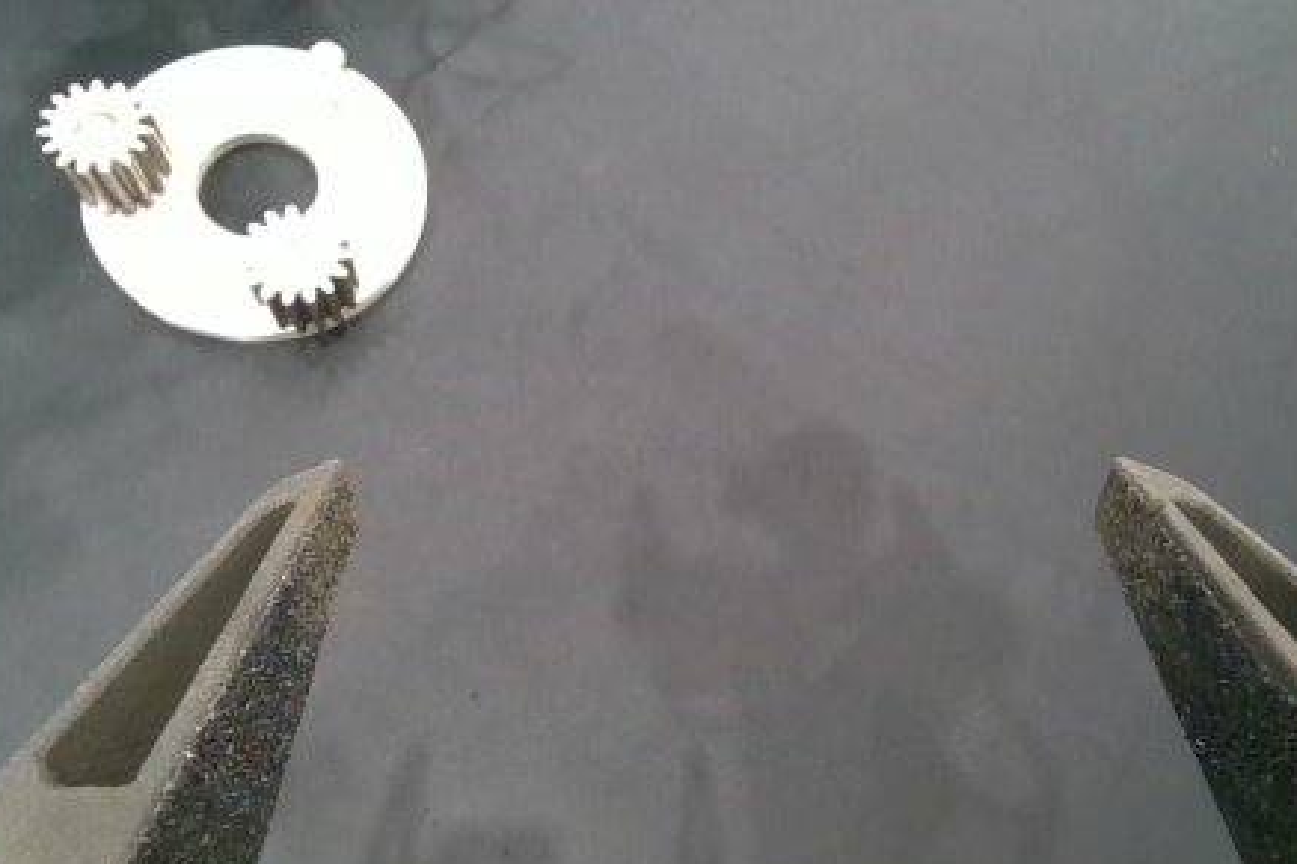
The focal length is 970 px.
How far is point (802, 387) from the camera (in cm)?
41.6
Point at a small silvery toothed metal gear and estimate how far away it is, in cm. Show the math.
Location: (138, 138)
Opposite edges: (89, 241), (419, 154)
Span in the image = √((419 - 89)² + (241 - 154)²) = 341 px
Physical span ≈ 13.9 cm
Distance = focal length · physical span / span in the image = 970 · 13.9 / 341 = 39.5 cm
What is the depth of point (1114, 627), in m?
0.40
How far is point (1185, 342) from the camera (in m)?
0.45
